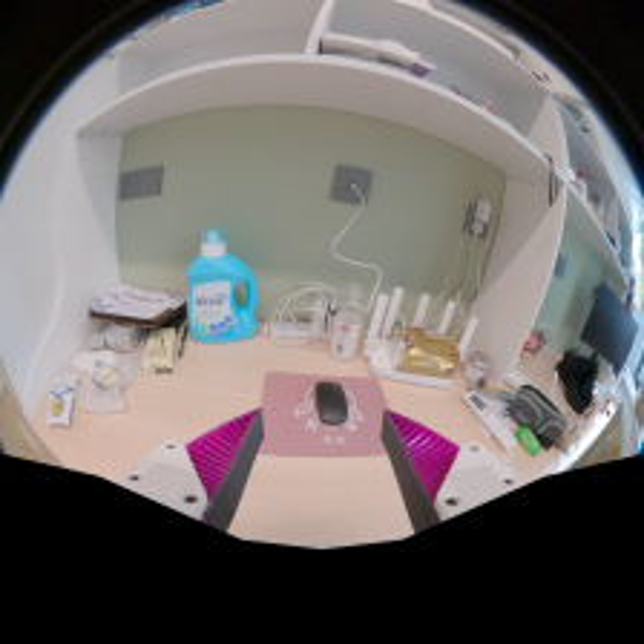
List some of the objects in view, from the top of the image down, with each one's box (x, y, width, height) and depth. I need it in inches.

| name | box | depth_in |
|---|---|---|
| gray wall socket | [331, 167, 43, 37] | 20.9 |
| gray wall socket | [118, 167, 46, 34] | 19.0 |
| blue detergent bottle | [187, 227, 72, 115] | 22.0 |
| clear plastic bottle | [331, 285, 34, 74] | 22.6 |
| white power strip | [267, 322, 46, 17] | 26.0 |
| gold package | [394, 328, 66, 52] | 21.5 |
| pink mouse pad | [259, 371, 129, 86] | 16.8 |
| black computer mouse | [316, 382, 32, 44] | 18.2 |

